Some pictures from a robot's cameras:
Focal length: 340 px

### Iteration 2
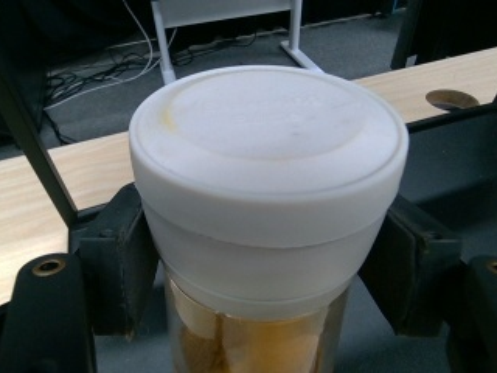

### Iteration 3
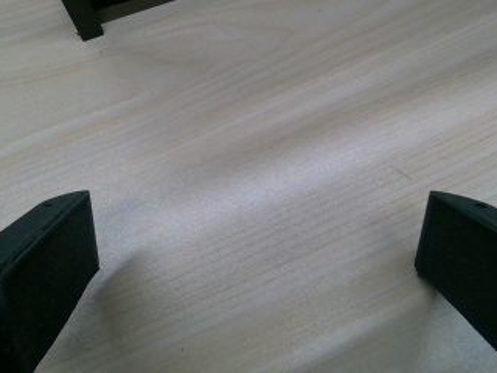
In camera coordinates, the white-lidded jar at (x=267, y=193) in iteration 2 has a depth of 2 in.
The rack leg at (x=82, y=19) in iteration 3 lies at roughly 8 in from the camera.
